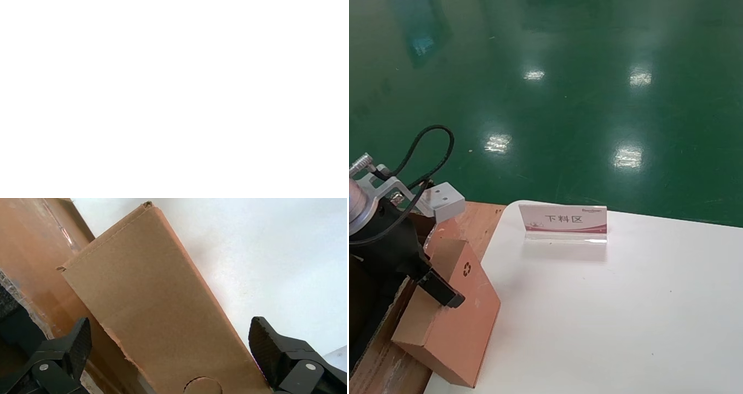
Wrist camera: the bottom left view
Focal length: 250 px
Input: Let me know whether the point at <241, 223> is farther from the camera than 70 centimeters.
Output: Nope.
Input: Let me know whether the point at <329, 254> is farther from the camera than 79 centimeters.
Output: Nope.
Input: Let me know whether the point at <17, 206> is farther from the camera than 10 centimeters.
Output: Yep.
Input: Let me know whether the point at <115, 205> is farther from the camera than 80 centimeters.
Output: Nope.
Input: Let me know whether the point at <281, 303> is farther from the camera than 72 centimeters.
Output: Nope.
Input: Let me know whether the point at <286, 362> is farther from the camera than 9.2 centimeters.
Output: Yep.
